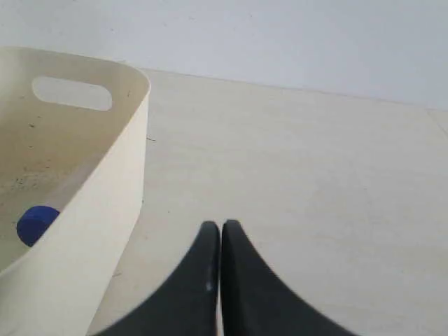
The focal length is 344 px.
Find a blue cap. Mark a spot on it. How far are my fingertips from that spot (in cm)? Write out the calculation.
Where the fingertips would meet: at (221, 245), depth: about 12.0 cm
Blue cap: at (36, 223), depth: about 25.4 cm
Forward = object depth - fingertip depth = 25.4 - 12.0 = 13.4 cm
Right of the fingertips: about -13.5 cm
Down from the fingertips: about 1.9 cm
Distance = sqrt(forward^2 + right^2 + down^2) = sqrt(13.4^2 + (-13.5)^2 + 1.9^2) = 19.1 cm
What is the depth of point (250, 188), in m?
0.409
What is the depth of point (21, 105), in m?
0.343
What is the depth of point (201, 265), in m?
0.086
